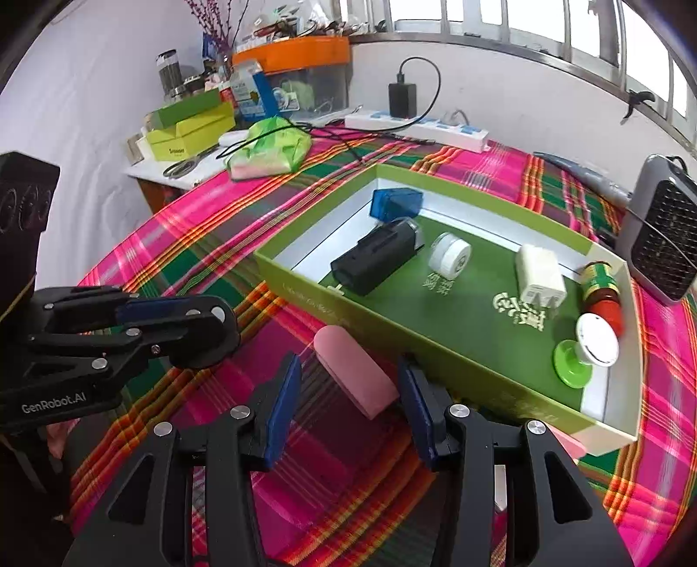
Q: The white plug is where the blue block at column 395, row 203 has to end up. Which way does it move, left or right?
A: right
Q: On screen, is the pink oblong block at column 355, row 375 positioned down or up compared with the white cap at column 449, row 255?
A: down
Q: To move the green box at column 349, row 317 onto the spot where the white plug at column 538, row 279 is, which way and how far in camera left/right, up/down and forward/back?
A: 12.1 centimetres right, 2.0 centimetres up and 0.8 centimetres forward
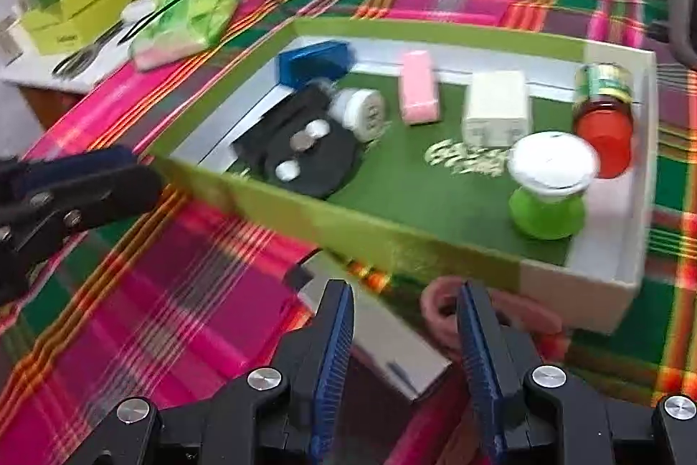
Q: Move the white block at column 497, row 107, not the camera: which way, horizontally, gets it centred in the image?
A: left
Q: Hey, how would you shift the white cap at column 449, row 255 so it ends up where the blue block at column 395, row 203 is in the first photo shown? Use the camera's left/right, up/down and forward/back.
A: 2.7 centimetres left, 4.2 centimetres up and 3.2 centimetres forward
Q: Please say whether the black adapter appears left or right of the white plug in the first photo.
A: left
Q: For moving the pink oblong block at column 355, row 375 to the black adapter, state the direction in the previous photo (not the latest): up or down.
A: up
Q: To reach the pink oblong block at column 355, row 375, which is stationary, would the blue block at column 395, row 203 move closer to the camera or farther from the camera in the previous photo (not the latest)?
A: closer
